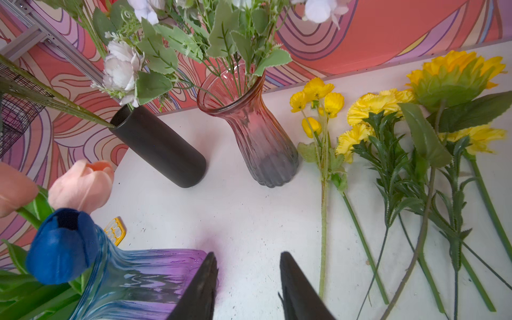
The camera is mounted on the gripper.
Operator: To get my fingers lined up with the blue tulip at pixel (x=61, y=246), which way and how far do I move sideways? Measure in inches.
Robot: 4.5in left
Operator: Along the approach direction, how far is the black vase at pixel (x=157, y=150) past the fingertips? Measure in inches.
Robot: 11.4in
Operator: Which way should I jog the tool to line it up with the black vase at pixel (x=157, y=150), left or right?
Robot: left
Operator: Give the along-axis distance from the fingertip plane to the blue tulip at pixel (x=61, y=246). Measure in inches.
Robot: 0.5in
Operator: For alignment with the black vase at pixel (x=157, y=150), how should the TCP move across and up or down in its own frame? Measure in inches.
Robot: 7.7in left / 2.7in down
